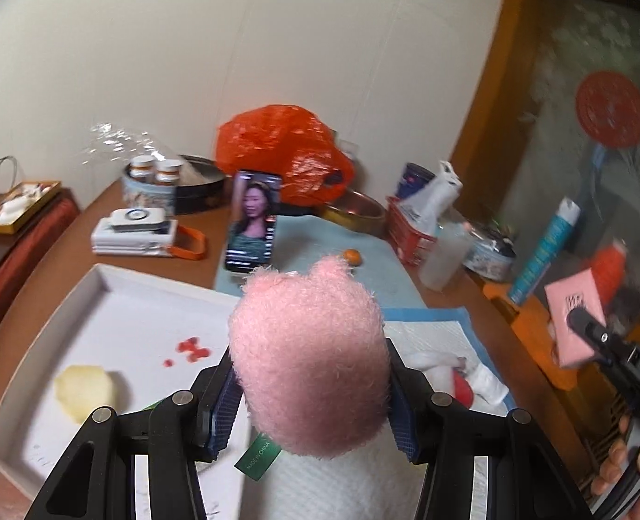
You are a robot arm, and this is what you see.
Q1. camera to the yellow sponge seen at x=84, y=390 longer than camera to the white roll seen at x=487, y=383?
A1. nope

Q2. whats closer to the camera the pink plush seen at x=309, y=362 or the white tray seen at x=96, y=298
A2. the pink plush

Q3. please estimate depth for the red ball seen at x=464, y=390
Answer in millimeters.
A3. 311 millimeters

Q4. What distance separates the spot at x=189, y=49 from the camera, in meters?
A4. 0.550 meters

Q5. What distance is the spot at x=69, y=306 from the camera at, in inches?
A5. 9.8 inches

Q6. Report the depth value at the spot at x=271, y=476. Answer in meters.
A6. 0.211 meters

